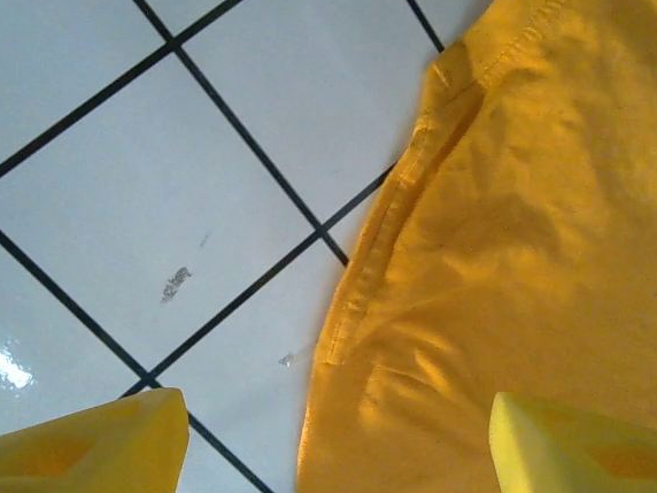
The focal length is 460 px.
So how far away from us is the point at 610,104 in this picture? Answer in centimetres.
24.0
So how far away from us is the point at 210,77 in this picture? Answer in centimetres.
19.0
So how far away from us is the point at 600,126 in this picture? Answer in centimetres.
24.1
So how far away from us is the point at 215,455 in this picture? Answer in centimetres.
21.0
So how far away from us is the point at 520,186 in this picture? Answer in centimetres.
23.2
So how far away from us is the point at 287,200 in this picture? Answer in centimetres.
20.5
